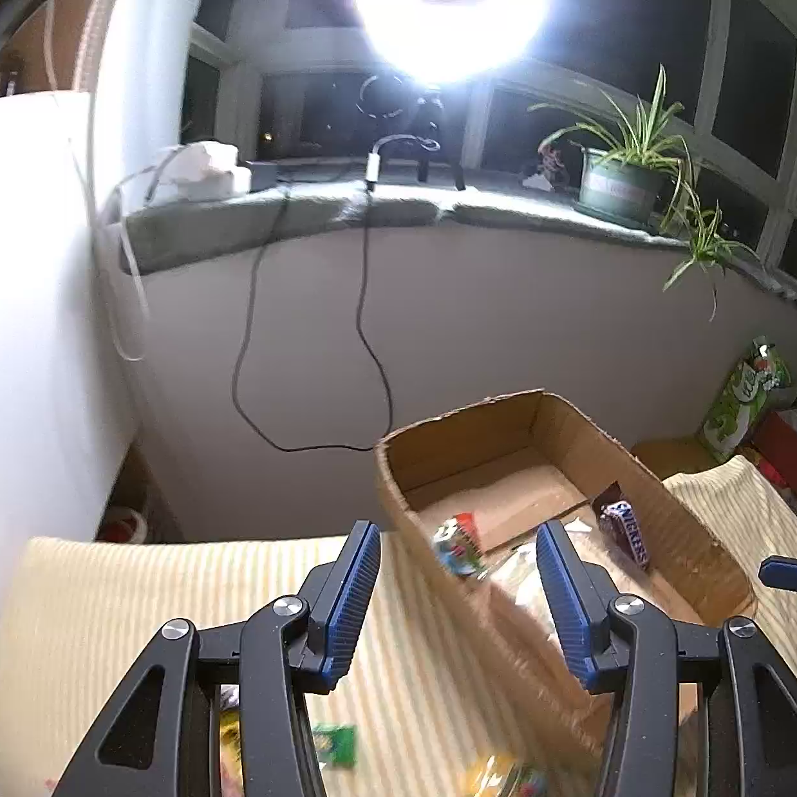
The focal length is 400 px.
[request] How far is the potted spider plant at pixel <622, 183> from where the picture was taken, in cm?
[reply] 48.6 centimetres.
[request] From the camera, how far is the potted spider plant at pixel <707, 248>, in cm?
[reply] 39.4 centimetres.
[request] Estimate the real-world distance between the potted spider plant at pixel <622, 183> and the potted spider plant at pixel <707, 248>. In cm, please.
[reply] 18.6 centimetres.
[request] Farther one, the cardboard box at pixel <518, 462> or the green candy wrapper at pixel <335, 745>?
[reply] The cardboard box.
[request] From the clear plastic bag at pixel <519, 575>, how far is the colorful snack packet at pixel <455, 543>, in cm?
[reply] 4.8 centimetres.
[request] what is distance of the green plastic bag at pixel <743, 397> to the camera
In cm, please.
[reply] 72.2 centimetres.
